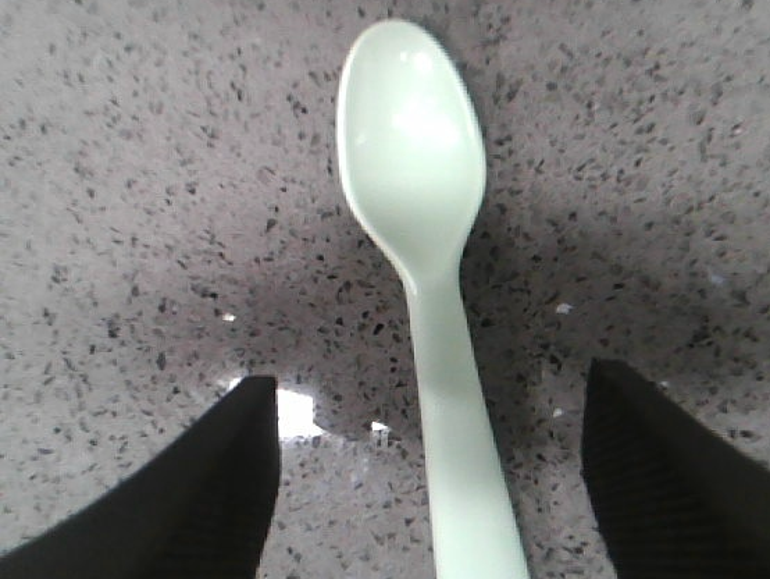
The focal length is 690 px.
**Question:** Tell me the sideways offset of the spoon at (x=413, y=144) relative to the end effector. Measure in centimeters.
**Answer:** 0.3 centimetres left

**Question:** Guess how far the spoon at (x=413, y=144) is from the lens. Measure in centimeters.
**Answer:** 15.6 centimetres

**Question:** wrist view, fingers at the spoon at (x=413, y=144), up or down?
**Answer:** up

